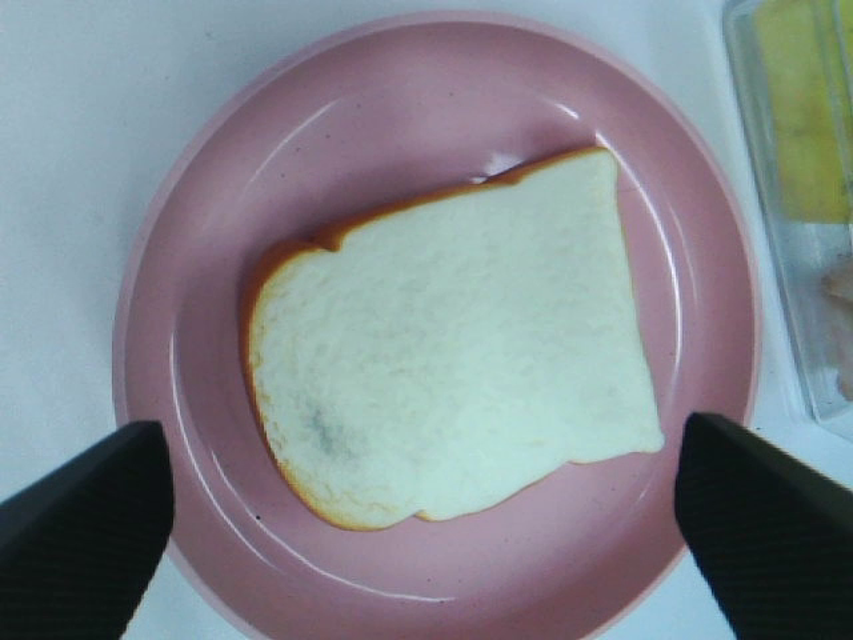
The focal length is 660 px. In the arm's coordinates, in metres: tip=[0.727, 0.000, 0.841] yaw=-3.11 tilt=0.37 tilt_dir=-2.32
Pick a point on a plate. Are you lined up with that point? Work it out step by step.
Plate: at (397, 107)
Going straight down, the gripper lands at: (348, 367)
Error right in the image ≈ 0.019 m
Error up in the image ≈ 0.080 m
Image right, in the arm's axes = (cos(yaw), sin(yaw)) = (cos(-3.11), sin(-3.11)) = (-1.000, -0.032)
Image up, in the arm's axes = (-sin(yaw), cos(yaw)) = (0.032, -1.000)
Move = error right × image right + error up × image up = 0.019 × (-1.000, -0.032) + 0.080 × (0.032, -1.000) = (-0.016, -0.081) m
Target = tip + move = (0.727, 0.000) + (-0.016, -0.081) = (0.711, -0.081) m
Distance to move = √((-0.016)² + (-0.081)²) = 0.083 m
Lined up (within 0.02 m)? 0.083 ≥ 0.02, so no
